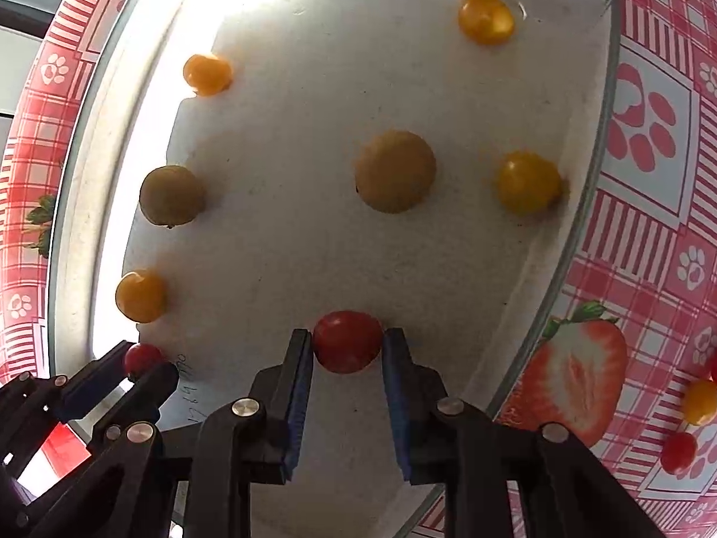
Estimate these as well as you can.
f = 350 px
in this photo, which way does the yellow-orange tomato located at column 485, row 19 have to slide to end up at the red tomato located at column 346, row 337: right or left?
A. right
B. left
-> B.
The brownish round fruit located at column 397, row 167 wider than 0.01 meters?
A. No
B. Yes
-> B.
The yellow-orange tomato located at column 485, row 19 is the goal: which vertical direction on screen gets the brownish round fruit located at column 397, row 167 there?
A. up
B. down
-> A.
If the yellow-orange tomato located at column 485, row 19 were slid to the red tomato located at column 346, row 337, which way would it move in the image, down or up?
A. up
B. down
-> B.
